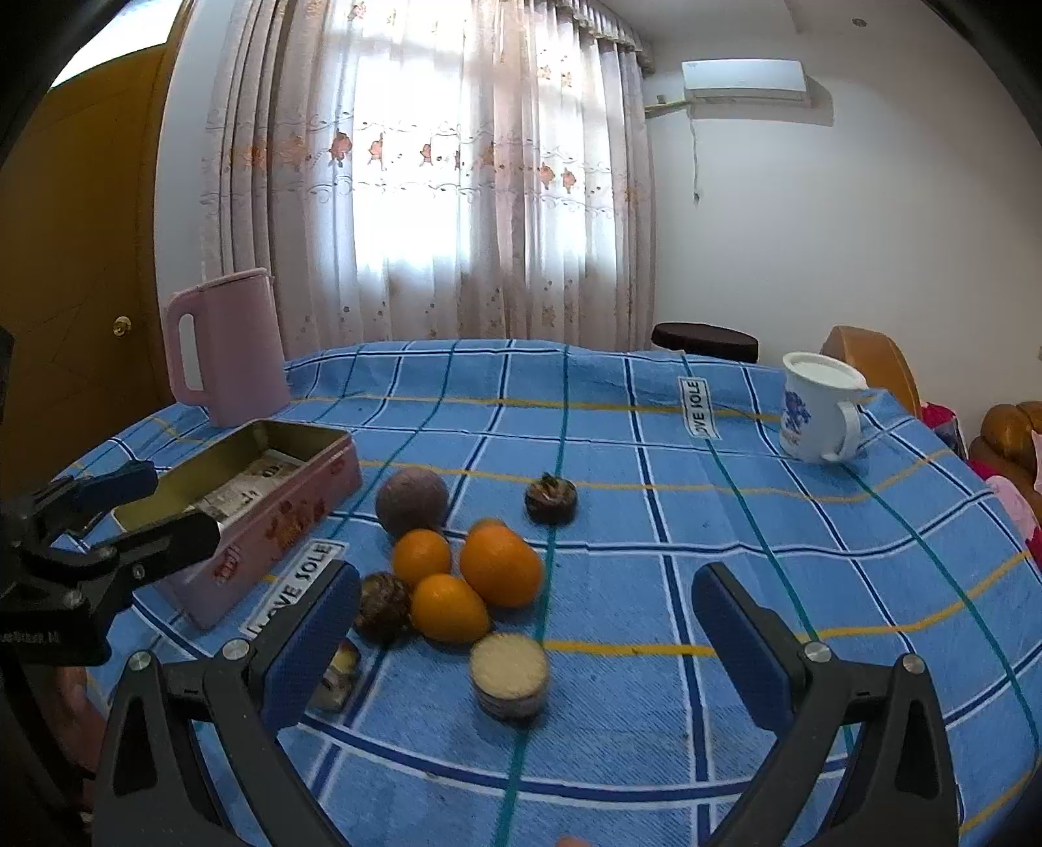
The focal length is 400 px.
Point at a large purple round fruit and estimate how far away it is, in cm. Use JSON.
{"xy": [412, 503], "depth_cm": 24.2}
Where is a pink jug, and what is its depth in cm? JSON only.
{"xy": [225, 346], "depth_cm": 42.1}
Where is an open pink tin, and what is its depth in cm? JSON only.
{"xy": [261, 515], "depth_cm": 22.0}
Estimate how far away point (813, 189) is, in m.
1.505
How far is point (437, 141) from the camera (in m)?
1.116
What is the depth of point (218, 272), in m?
0.754
